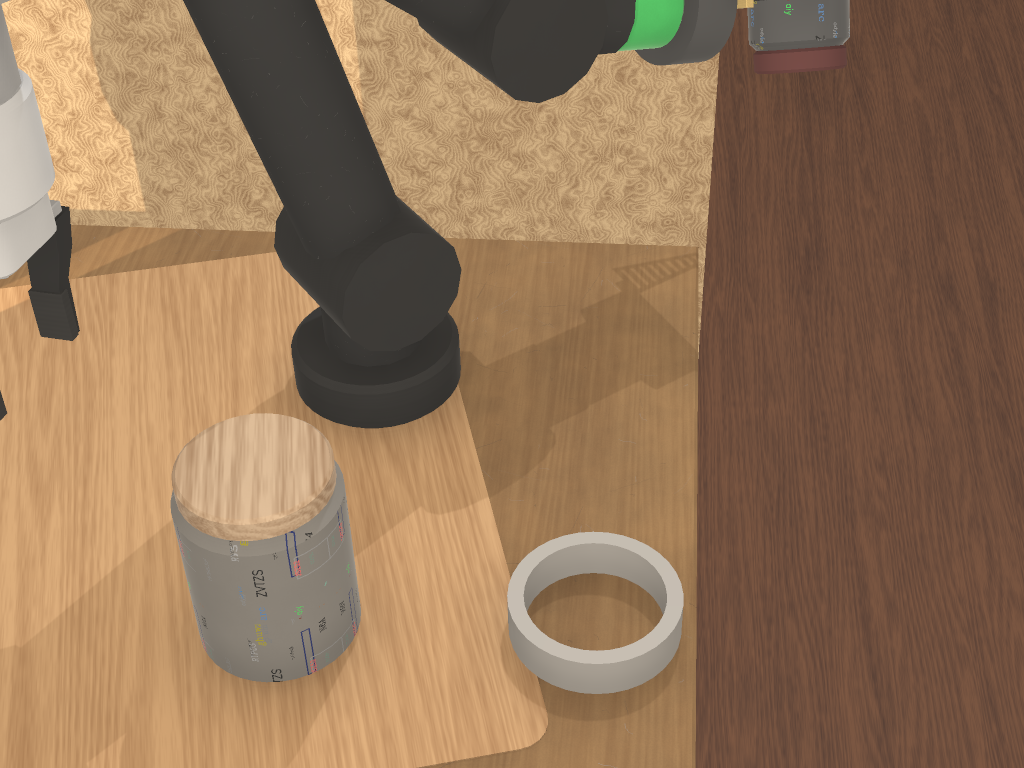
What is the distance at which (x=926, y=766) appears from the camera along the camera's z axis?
1.571 m

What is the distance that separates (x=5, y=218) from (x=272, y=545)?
202mm

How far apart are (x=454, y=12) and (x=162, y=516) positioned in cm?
33.6

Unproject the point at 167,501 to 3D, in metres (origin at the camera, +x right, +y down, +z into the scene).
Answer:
(-0.204, 0.070, 0.917)

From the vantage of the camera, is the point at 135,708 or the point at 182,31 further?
the point at 182,31

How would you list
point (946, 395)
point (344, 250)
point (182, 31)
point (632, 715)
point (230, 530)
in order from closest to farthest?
point (230, 530)
point (632, 715)
point (344, 250)
point (182, 31)
point (946, 395)

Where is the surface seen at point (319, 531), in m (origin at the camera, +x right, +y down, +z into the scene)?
(-0.094, 0.072, 0.755)

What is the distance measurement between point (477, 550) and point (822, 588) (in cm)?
96.3

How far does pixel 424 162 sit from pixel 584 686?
1.818 ft

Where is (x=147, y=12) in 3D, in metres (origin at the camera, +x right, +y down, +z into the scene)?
(-0.275, -0.280, 1.166)

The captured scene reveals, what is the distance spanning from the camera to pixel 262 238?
1125mm

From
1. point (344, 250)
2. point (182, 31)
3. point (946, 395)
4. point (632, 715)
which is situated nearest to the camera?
point (632, 715)

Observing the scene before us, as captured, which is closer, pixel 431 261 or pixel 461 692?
pixel 461 692

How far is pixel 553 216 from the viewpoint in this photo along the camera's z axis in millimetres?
1250

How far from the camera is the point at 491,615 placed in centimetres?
84.3

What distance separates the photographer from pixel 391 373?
948 mm

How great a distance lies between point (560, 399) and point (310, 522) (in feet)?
0.877

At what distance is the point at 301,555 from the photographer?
754 mm

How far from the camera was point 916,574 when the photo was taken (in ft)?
5.808

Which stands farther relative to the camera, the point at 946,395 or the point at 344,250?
the point at 946,395

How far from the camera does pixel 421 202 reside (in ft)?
4.112

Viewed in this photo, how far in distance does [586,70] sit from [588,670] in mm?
352

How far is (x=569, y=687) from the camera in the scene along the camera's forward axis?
0.801 metres
